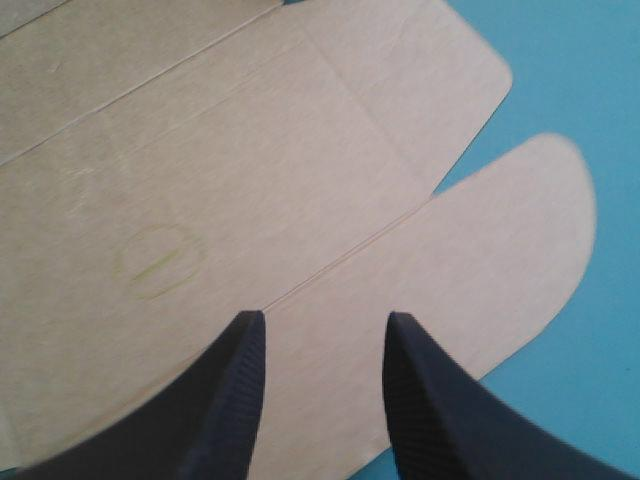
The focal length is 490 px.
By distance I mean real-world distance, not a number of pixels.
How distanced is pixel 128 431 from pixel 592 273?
301 millimetres

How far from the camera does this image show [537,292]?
0.297 metres

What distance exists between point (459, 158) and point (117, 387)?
25.2cm

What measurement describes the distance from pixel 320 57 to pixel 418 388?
12.14 inches

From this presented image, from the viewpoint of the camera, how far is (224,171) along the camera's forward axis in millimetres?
326

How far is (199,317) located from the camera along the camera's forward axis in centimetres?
29.2

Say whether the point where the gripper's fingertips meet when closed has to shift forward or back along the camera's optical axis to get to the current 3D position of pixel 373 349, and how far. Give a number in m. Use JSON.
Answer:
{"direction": "forward", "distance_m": 0.165}

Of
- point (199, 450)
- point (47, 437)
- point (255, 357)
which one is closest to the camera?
point (199, 450)

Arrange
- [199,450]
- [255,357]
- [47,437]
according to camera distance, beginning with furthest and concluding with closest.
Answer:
[47,437], [255,357], [199,450]

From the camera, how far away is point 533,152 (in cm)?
33.0

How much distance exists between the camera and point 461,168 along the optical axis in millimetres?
327

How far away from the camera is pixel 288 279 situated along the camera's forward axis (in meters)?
0.302

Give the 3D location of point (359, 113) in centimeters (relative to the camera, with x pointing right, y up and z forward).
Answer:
(2.8, 7.2, 34.4)

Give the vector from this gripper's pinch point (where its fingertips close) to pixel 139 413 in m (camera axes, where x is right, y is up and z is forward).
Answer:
(-0.028, 0.002, -0.047)

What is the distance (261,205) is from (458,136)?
5.54 inches

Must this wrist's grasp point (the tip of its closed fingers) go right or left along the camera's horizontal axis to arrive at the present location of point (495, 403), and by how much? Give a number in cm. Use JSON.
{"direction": "right", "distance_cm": 2.7}

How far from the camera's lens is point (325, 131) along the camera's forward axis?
0.339 metres

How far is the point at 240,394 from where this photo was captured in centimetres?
9.2

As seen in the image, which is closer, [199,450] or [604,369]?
[199,450]

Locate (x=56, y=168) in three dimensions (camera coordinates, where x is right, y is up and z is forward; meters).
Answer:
(-0.171, 0.031, 0.325)

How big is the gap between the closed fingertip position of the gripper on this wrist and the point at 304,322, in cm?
17.4

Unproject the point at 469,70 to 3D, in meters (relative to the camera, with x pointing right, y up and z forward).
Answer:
(0.107, 0.104, 0.353)

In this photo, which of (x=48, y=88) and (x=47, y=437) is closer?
(x=47, y=437)

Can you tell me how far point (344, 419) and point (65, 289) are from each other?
0.181 meters

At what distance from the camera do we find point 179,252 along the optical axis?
0.305 m

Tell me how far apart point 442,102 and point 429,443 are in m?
0.297
